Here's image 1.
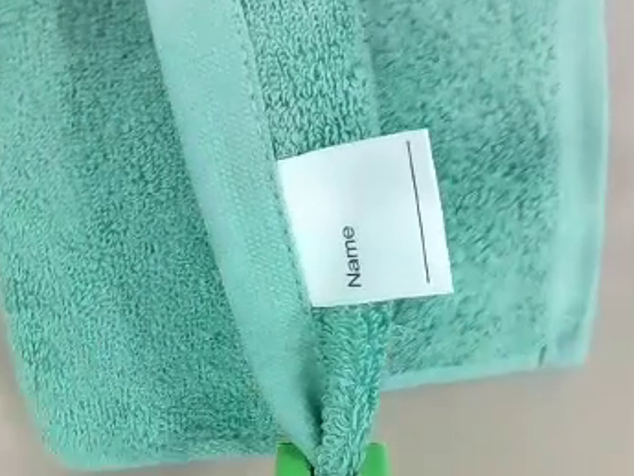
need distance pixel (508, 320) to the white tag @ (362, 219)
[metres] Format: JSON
{"estimate_m": 0.097}
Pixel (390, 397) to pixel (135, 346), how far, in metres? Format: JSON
{"estimate_m": 0.081}
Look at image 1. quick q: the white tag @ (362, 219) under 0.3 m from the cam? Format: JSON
{"estimate": true}
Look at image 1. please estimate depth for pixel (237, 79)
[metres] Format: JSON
{"estimate_m": 0.133}
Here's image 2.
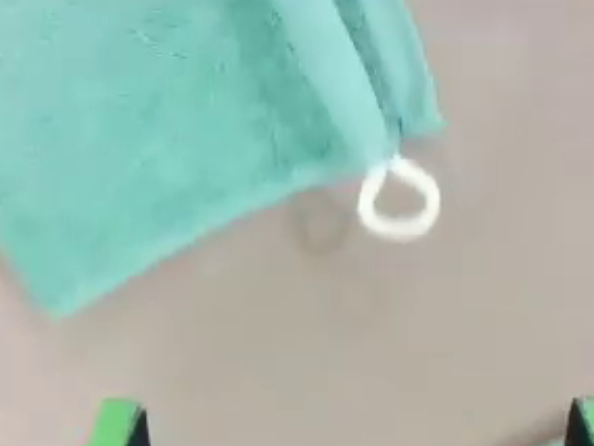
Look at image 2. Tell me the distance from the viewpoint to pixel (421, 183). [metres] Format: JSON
{"estimate_m": 0.304}
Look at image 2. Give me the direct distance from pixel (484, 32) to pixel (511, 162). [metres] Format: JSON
{"estimate_m": 0.056}
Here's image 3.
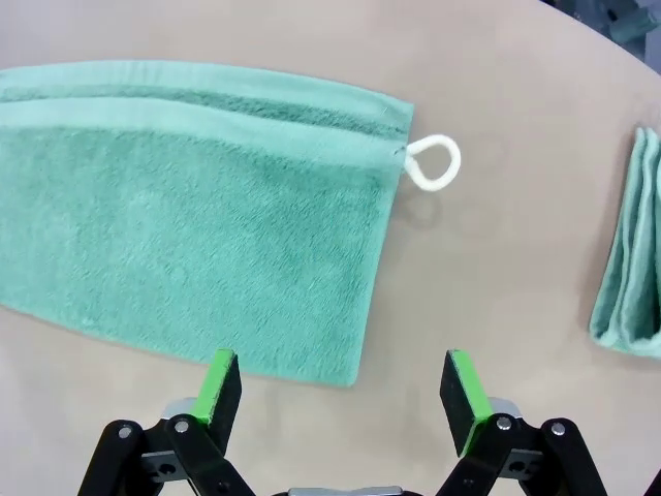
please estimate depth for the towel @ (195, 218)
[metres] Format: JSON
{"estimate_m": 0.215}
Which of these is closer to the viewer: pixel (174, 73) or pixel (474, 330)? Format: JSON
{"estimate": "pixel (174, 73)"}
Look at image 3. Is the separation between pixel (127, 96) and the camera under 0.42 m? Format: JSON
{"estimate": true}
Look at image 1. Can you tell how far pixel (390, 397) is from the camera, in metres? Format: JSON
{"estimate_m": 0.205}
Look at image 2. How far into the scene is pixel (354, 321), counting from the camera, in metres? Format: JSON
{"estimate_m": 0.314}
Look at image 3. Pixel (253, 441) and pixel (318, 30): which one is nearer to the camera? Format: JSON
{"estimate": "pixel (318, 30)"}
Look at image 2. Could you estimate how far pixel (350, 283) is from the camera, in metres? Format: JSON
{"estimate_m": 0.309}
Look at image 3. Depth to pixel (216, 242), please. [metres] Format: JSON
{"estimate_m": 0.217}
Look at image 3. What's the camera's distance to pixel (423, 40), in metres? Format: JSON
{"estimate_m": 0.200}
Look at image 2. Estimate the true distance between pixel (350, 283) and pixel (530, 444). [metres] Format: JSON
{"estimate_m": 0.135}
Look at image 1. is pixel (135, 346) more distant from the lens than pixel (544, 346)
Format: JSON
{"estimate": false}
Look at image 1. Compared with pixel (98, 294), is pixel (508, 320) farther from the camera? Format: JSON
{"estimate": true}
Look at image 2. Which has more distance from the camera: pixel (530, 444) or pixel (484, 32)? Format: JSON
{"estimate": "pixel (530, 444)"}
